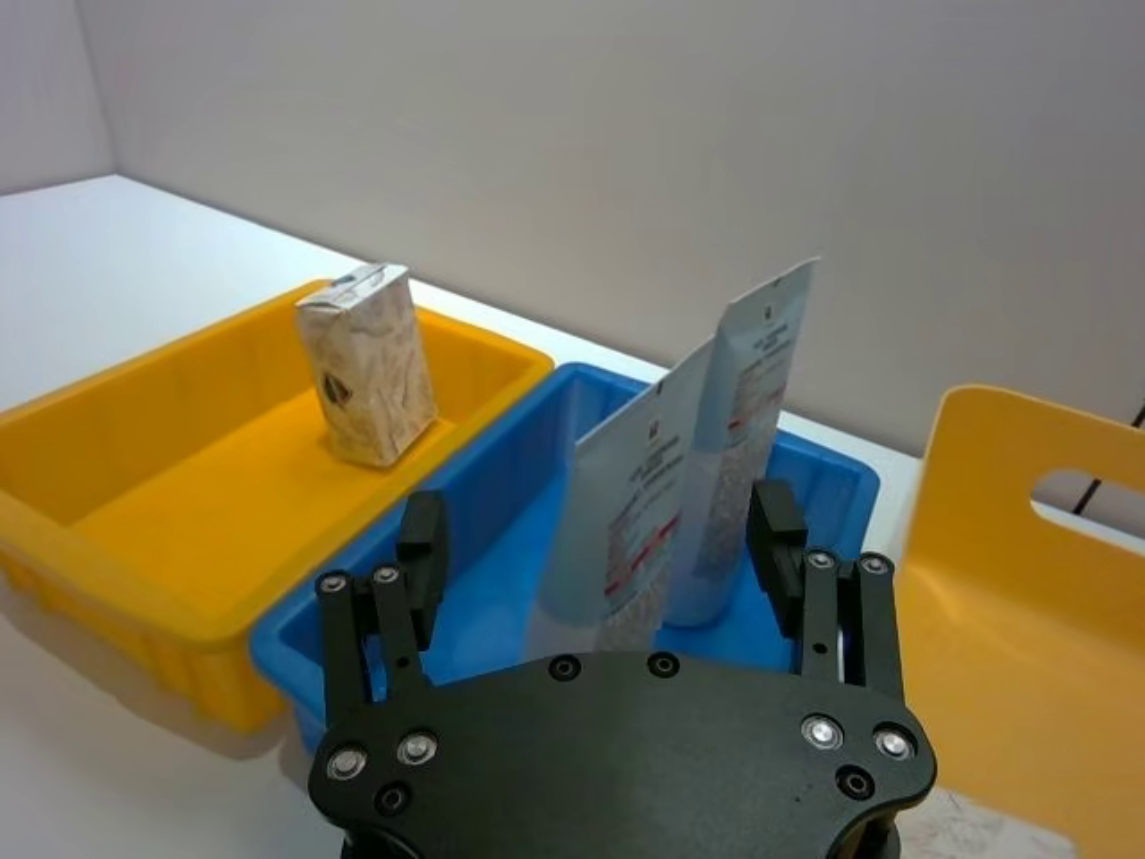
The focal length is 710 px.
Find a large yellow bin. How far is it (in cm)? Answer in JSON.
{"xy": [1020, 607], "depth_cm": 35.7}
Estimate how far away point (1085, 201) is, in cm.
37.3
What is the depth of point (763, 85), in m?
0.417
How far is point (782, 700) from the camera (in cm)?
11.2
